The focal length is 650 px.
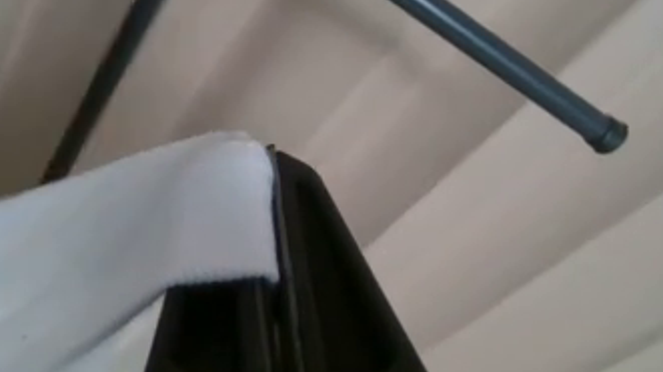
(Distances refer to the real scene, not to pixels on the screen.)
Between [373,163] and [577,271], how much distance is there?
27.3 cm

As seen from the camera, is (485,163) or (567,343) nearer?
(485,163)

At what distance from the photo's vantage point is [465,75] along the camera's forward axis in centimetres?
68.5

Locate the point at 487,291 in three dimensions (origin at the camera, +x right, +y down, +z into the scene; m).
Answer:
(0.189, 0.132, 0.858)

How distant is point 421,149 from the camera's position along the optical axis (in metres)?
0.741

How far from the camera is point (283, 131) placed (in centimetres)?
74.0

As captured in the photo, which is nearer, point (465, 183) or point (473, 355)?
point (465, 183)

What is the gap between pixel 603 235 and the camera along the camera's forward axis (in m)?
0.782

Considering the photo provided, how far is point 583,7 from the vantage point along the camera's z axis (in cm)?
62.8

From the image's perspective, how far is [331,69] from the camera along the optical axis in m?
0.689

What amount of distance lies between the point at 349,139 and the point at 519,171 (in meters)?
0.180

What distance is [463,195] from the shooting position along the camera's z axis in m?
0.764

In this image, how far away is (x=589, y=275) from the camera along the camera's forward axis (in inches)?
32.41

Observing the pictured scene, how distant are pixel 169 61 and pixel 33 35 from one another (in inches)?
7.29

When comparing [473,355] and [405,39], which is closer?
[405,39]

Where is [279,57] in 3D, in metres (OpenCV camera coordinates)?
(-0.056, -0.135, 0.694)

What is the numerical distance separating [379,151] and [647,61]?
26.1cm

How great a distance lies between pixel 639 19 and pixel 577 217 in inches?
9.23

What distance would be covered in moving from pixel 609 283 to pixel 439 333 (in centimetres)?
21.5

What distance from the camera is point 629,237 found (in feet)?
2.562

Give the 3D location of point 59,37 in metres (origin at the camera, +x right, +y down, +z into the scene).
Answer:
(-0.308, -0.171, 0.709)
